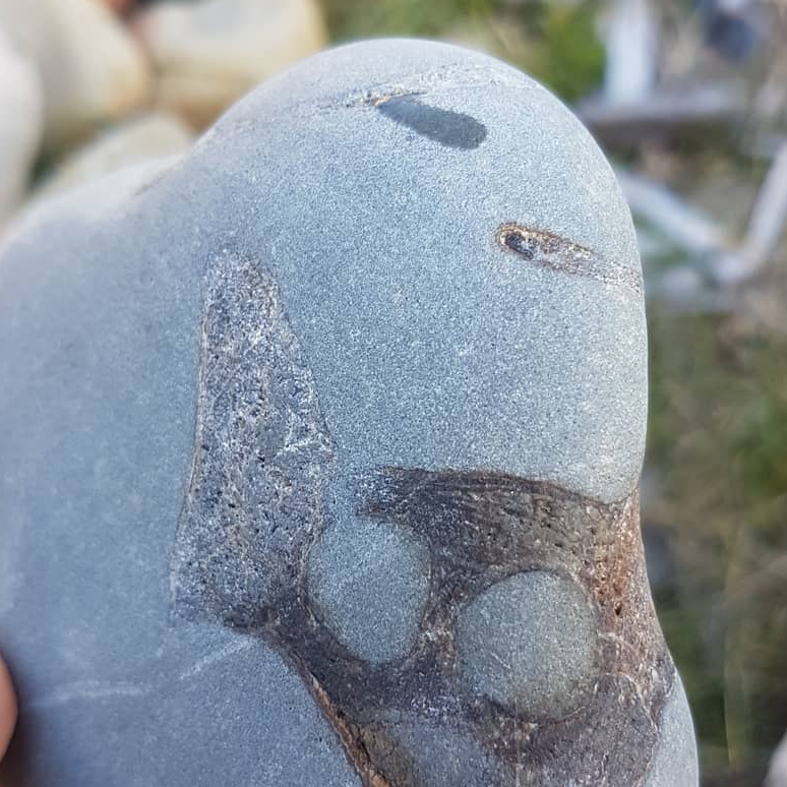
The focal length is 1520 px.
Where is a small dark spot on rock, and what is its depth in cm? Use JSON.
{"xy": [563, 255], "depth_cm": 20.4}
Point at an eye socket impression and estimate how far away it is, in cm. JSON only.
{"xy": [530, 645], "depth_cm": 20.5}
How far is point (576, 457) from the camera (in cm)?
20.2
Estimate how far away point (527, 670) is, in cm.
20.6
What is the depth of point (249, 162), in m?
0.216
